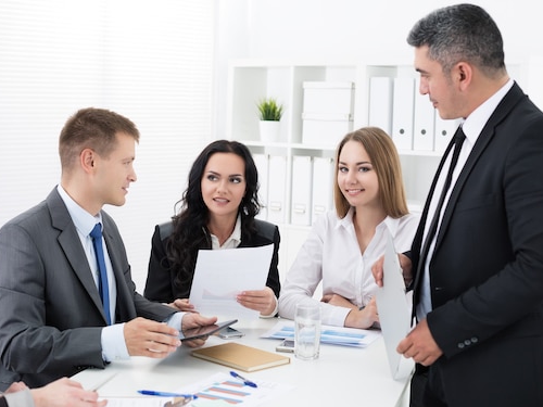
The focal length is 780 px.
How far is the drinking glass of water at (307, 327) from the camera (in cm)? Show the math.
Opposite edges: (308, 302), (307, 359)
Physical size ≈ 16.9 cm
Size in the image = sqrt((308 - 307)^2 + (359 - 302)^2) = 57 px
Distance from the camera = focal length * physical size / size in the image = 780 * 16.9 / 57 = 231.3 cm
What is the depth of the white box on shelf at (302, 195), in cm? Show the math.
Opposite edges: (302, 155), (300, 225)
Physical size ≈ 38.3 cm
Size in the image = sqrt((302 - 300)^2 + (225 - 155)^2) = 70 px
Distance from the camera = focal length * physical size / size in the image = 780 * 38.3 / 70 = 426.8 cm
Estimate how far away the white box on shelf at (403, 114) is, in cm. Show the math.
Opposite edges: (404, 76), (401, 152)
Physical size ≈ 38.3 cm
Size in the image = sqrt((404 - 401)^2 + (152 - 76)^2) = 76 px
Distance from the camera = focal length * physical size / size in the image = 780 * 38.3 / 76 = 393.1 cm
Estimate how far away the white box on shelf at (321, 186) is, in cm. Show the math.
Opposite edges: (317, 157), (315, 222)
Physical size ≈ 35.3 cm
Size in the image = sqrt((317 - 315)^2 + (222 - 157)^2) = 65 px
Distance from the camera = focal length * physical size / size in the image = 780 * 35.3 / 65 = 423.6 cm
